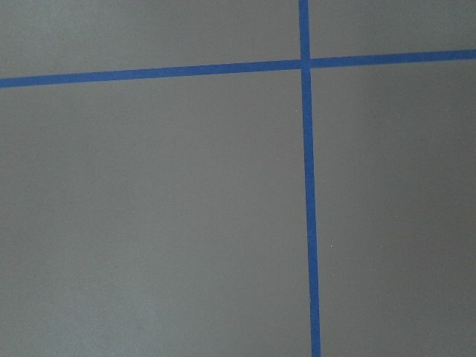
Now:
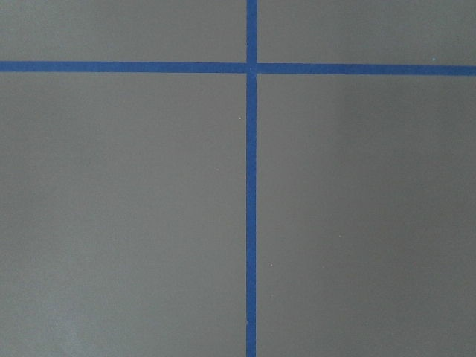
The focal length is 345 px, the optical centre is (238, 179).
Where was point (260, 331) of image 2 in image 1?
[323, 309]
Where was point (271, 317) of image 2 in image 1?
[333, 295]
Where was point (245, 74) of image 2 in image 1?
[299, 70]
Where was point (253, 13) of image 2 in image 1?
[305, 14]
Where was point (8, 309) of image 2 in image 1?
[95, 293]
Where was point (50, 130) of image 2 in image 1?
[128, 131]
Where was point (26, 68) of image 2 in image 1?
[105, 77]
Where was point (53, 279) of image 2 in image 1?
[134, 264]
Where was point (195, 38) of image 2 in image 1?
[252, 40]
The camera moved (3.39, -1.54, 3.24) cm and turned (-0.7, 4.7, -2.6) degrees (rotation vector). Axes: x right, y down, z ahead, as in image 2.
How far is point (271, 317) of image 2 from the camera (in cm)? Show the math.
Same point in image 1: (333, 295)
Lens distortion: small
Without the rotation = (333, 295) rotated by (0.7, -4.7, 2.6) degrees = (298, 292)
Shift in x = 298 - 271 = 27 px
Pixels from centre = 298 - 238 = 60 px
Depth = (focal length * move right - pixels from centre * move ahead) / shift = (345 * 3.39 - 60 * 3.24) / 27 = (1169.55 - 194.4) / 27 = 975.15 / 27 = 36.1 cm
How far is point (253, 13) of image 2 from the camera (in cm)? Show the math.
Same point in image 1: (305, 14)
Lens distortion: small
Without the rotation = (305, 14) rotated by (0.7, -4.7, 2.6) degrees = (284, 14)
Shift in x = 284 - 253 = 31 px
Pixels from centre = 284 - 238 = 46 px
Depth = (focal length * move right - pixels from centre * move ahead) / shift = (345 * 3.39 - 46 * 3.24) / 31 = (1169.55 - 149.04) / 31 = 1020.51 / 31 = 32.9 cm
